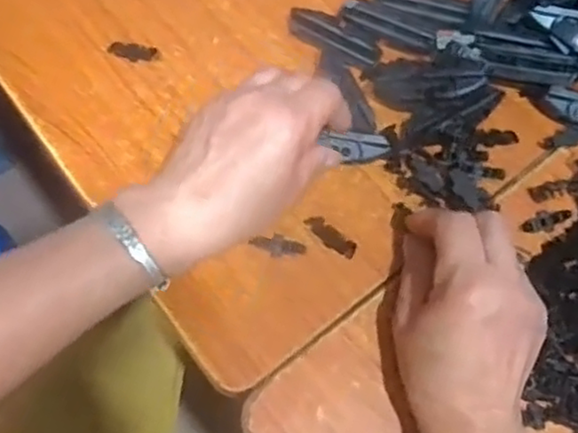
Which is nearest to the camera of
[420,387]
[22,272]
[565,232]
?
[22,272]

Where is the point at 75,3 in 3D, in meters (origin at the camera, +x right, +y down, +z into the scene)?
(-0.160, -0.159, 0.490)

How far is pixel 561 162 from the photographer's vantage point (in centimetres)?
46.4

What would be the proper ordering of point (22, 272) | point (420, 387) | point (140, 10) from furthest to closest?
point (140, 10) > point (420, 387) > point (22, 272)

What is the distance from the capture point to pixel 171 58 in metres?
0.476

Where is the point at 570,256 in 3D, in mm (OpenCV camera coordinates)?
(176, 24, 435)

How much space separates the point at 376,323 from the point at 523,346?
3.38 inches

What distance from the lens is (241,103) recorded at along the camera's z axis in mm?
375

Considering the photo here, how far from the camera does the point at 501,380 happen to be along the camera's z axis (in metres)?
0.358

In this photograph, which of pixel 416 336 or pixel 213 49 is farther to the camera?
pixel 213 49

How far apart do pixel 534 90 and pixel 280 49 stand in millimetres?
180

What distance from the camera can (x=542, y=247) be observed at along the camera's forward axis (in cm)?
43.9

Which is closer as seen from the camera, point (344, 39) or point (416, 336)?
point (416, 336)

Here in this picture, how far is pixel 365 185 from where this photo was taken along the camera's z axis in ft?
1.470

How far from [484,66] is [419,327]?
0.196 meters

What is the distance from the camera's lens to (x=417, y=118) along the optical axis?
1.498 feet

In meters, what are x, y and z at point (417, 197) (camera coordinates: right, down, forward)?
(0.084, -0.013, 0.446)

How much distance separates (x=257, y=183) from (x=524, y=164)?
20.0 centimetres

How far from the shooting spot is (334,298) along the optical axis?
0.419m

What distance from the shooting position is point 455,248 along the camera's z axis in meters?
0.361

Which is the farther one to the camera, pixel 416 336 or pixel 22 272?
pixel 416 336

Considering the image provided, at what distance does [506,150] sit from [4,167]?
771 mm

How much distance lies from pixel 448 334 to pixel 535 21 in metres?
0.249
